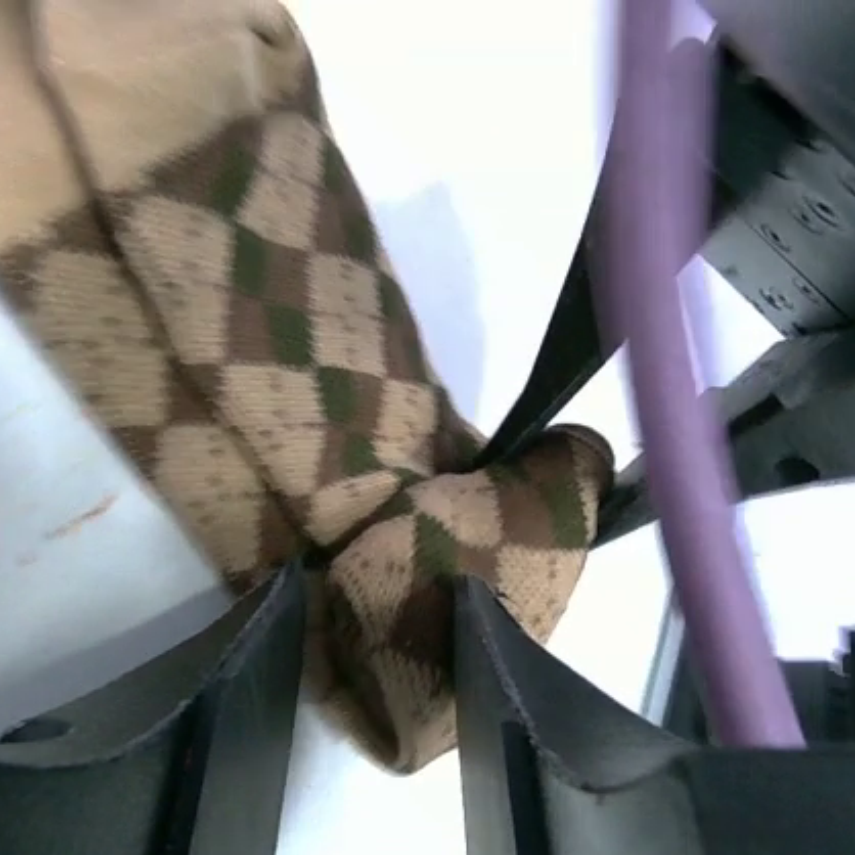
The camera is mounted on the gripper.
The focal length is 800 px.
do i go right to grab the fabric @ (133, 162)? True or false?
false
Robot self-check: advance 2 cm in gripper direction; still short of the fabric? True or false?
true
